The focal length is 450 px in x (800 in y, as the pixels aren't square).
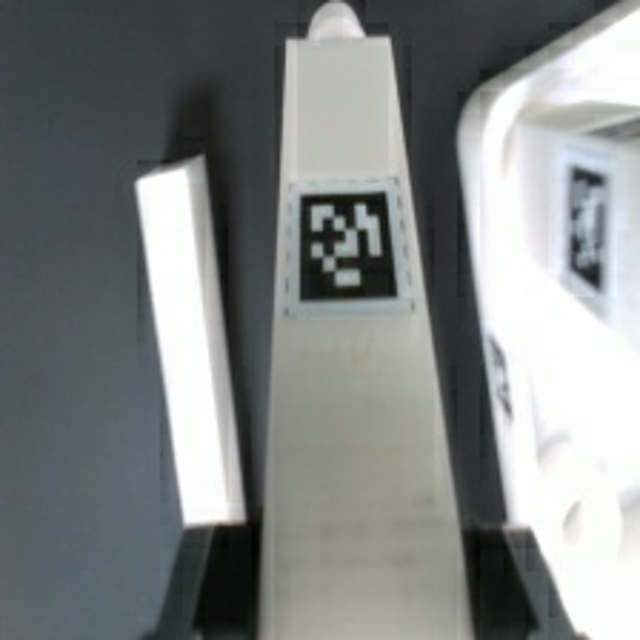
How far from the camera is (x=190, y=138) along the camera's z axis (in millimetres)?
213

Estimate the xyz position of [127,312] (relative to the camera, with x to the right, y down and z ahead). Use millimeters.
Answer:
(-98, -1, 226)

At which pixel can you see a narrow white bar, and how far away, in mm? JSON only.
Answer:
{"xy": [187, 344], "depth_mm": 199}

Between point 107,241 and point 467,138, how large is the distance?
174 mm

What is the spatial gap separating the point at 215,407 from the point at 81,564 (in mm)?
106

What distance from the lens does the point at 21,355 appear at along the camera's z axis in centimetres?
22.8

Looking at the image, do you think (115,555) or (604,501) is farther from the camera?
(115,555)

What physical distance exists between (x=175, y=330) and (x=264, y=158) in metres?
0.06

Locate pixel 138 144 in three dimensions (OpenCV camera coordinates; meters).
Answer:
(-0.087, -0.045, 0.213)

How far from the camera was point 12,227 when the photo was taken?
0.715 feet

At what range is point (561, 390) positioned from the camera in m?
0.23

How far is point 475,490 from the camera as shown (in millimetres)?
245

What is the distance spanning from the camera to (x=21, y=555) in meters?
0.24

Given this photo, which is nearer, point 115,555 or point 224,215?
point 224,215

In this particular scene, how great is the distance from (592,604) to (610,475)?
0.134 ft

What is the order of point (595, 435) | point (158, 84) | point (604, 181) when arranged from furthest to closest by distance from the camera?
point (595, 435) > point (158, 84) > point (604, 181)

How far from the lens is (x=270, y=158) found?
0.21 metres

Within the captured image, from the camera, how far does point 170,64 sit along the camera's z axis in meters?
0.21
